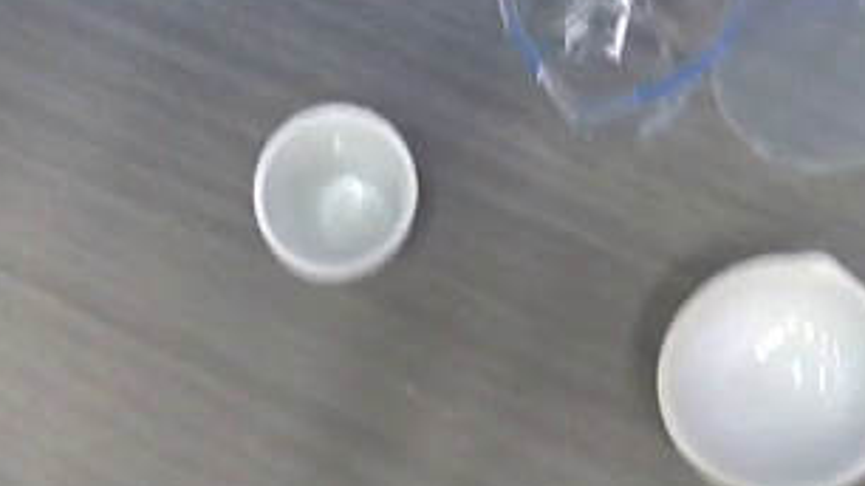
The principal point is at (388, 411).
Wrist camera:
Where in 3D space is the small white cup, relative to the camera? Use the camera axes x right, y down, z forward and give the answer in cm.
(-1.5, -6.3, 31.6)

